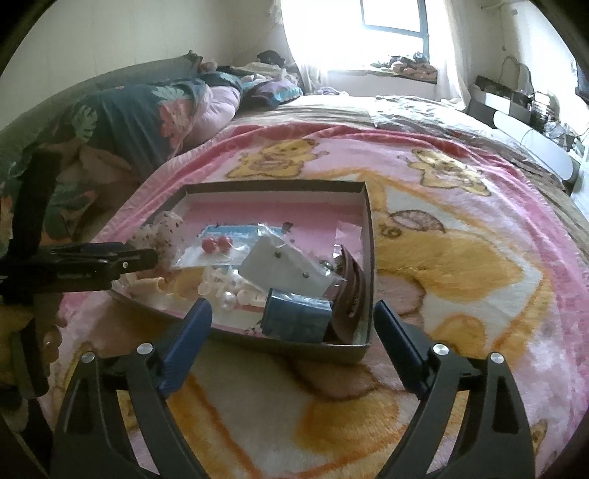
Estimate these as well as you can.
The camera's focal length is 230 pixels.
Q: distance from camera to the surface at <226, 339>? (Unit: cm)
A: 16.4 centimeters
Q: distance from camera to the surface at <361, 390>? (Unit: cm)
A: 13.9 centimeters
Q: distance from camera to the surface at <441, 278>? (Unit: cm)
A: 20.2 centimeters
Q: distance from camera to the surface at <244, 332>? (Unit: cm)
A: 18.6 centimeters
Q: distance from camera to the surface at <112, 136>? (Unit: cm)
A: 34.5 centimeters
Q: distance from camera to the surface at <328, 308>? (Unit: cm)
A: 13.9 centimeters
